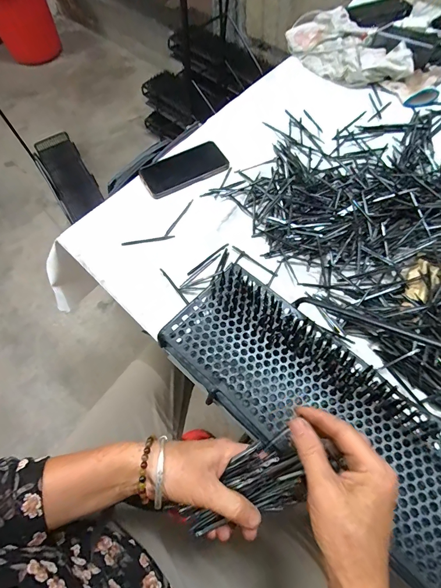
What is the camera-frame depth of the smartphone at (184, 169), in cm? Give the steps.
Edges: (145, 186), (222, 152)
Actual size parallel to the image plane ≈ 16.0 cm
Apparent size = √((222 − 145)² + (186 − 152)²) = 84 px
Focal length ≈ 330 px
Distance = focal length × actual size ÷ apparent size = 330 × 16.0 ÷ 84 = 62.9 cm
